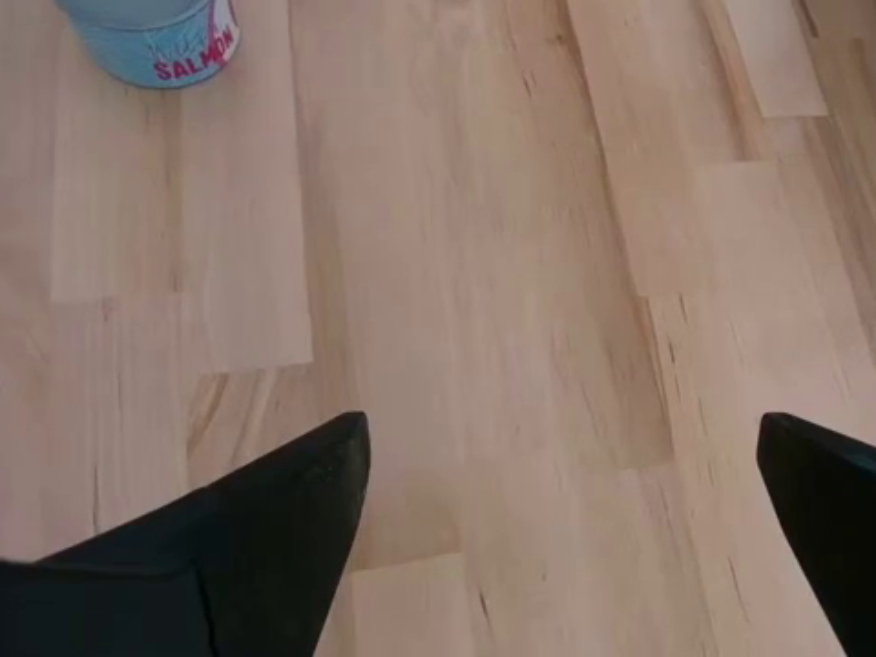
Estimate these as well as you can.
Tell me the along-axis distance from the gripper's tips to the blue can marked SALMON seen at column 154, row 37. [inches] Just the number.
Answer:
6.1
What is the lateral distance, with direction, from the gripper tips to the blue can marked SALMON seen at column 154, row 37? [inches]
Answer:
6.0 left
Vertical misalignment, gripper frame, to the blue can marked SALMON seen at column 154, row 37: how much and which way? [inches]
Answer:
3.3 up
